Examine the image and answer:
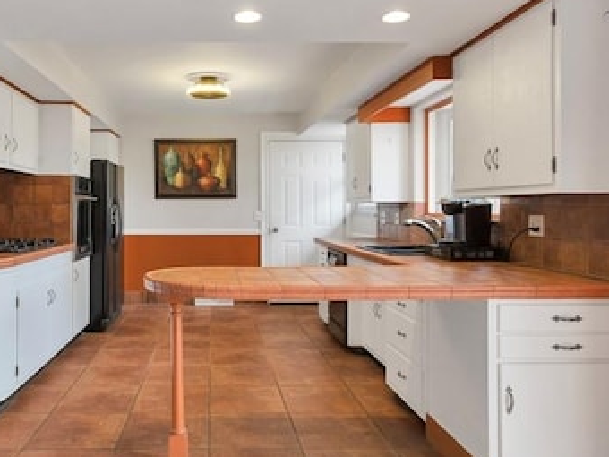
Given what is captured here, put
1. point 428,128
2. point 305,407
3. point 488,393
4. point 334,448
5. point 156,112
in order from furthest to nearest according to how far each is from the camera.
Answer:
point 156,112 → point 428,128 → point 305,407 → point 334,448 → point 488,393

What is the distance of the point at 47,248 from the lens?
11.6ft

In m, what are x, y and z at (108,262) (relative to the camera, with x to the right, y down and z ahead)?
(-1.84, 0.32, 4.85)

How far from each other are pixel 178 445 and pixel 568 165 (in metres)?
1.91

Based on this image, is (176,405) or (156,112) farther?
(156,112)

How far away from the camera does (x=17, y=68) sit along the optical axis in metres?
3.01

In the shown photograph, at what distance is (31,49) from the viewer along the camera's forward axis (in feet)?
9.44

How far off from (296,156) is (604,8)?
4.32m

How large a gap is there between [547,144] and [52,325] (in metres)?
3.15

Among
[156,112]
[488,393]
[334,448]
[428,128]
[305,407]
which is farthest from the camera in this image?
[156,112]

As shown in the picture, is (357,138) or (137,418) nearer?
(137,418)

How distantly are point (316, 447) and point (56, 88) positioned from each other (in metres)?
2.79

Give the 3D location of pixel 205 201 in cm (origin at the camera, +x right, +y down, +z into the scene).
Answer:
(-120, -32, 633)

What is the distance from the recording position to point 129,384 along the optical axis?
3387 mm

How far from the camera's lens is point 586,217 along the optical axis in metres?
2.59

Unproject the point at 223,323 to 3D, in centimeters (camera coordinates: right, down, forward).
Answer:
(-82, 93, 531)

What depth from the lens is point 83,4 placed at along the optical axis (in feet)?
6.82

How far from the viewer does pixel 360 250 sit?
3763mm

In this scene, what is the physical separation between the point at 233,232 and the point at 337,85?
2547 mm

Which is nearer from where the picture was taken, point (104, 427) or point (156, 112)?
point (104, 427)

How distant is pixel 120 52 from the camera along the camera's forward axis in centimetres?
367

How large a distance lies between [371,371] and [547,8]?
2.49m

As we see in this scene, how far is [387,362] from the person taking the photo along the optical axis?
3.42 meters
